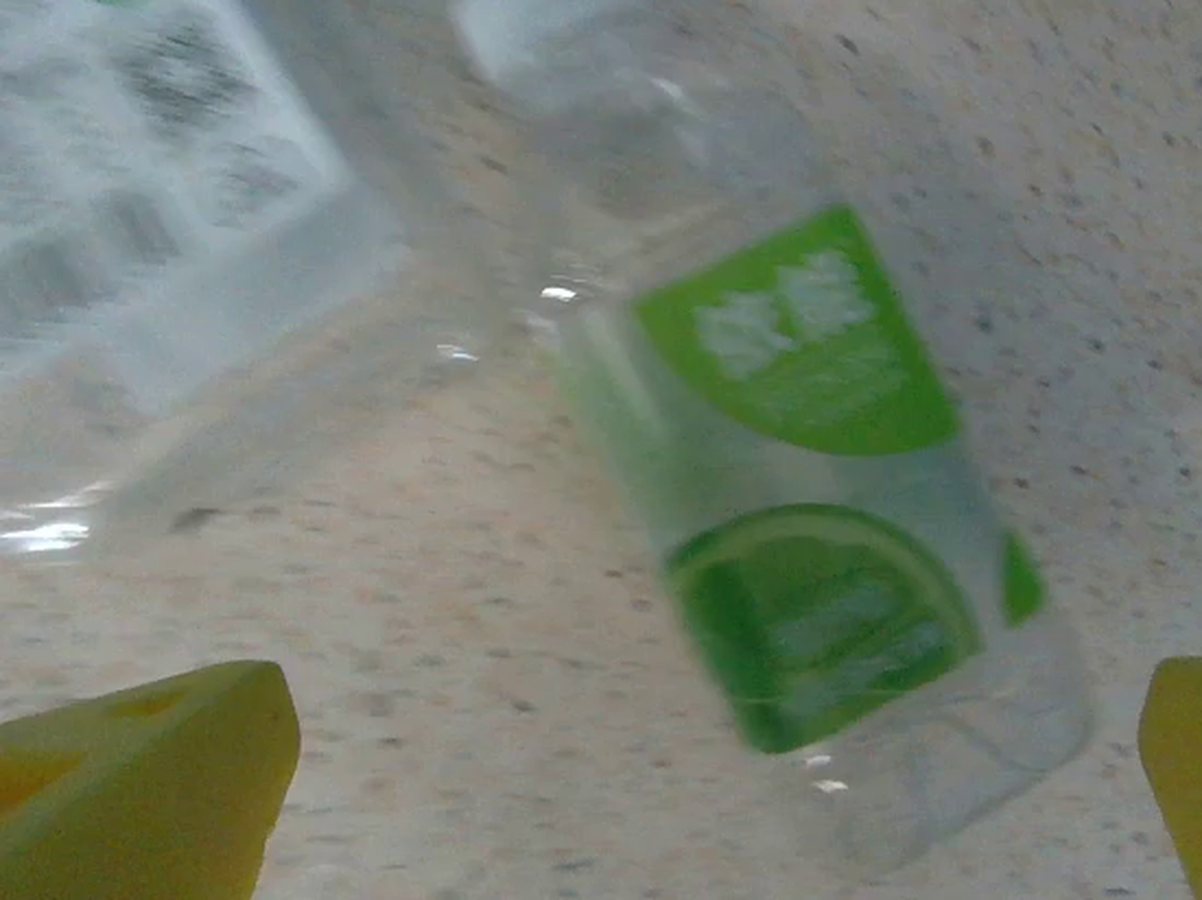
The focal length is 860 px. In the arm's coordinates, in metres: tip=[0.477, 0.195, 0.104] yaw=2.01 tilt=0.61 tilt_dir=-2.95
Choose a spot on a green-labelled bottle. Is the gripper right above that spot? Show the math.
Green-labelled bottle: at (814, 488)
Going straight down, the gripper lands at: (641, 603)
Offset right in the image ≈ 0.021 m
Offset up in the image ≈ 0.023 m
Image right, in the arm's axes = (cos(yaw), sin(yaw)) = (cos(2.01), sin(2.01)) = (-0.425, 0.905)
Image up, in the arm's axes = (-sin(yaw), cos(yaw)) = (-0.905, -0.425)
Move = offset right × image right + offset up × image up = 0.021 × (-0.425, 0.905) + 0.023 × (-0.905, -0.425) = (-0.030, 0.009) m
Target = tip + move = (0.477, 0.195) + (-0.030, 0.009) = (0.447, 0.204) m
Length of the move = √((-0.030)² + 0.009²) = 0.031 m
Lined up (within 0.02 m)? 0.031 ≥ 0.02, so no
